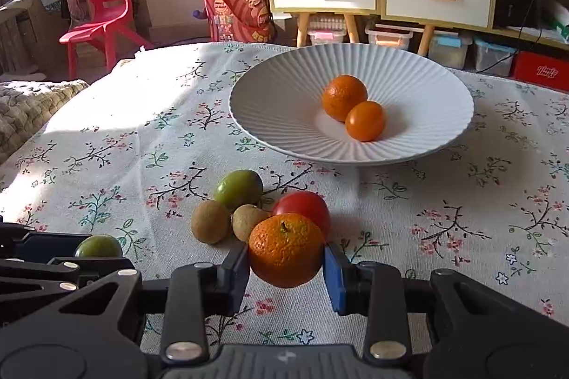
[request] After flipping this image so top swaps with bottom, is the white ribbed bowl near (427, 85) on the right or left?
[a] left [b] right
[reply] [b]
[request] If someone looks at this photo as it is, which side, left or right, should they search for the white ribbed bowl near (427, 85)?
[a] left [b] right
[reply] [b]
